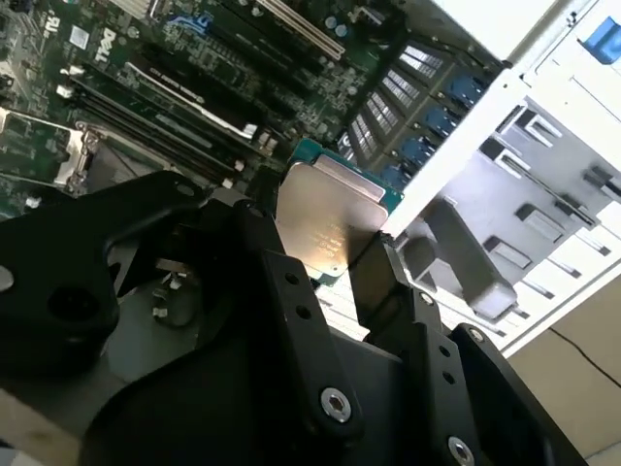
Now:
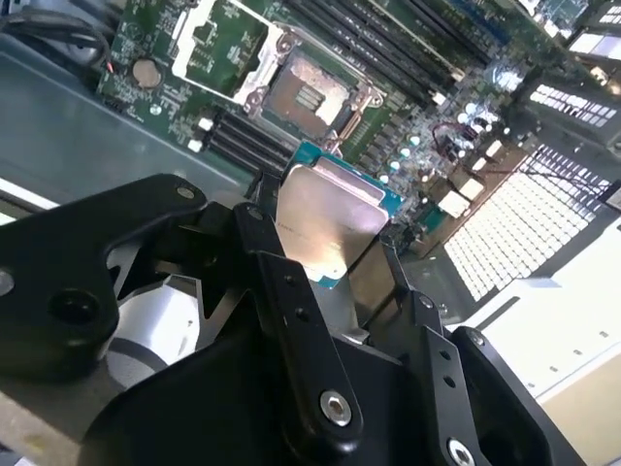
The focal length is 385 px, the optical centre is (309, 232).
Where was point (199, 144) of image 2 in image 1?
hidden
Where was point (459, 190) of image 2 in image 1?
hidden
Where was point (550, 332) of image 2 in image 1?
hidden
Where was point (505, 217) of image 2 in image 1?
hidden
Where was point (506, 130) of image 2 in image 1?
hidden
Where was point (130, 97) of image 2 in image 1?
out of view
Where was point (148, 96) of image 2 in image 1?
out of view
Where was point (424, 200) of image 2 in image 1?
hidden
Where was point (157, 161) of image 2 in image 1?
out of view
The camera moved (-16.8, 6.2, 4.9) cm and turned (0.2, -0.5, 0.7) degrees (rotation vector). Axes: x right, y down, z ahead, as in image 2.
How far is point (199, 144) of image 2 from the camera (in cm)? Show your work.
In image 1: hidden, so can't triangulate
Estimated depth ≈ 30.6 cm
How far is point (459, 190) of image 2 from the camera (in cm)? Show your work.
In image 1: hidden, so can't triangulate
Estimated depth ≈ 32.1 cm
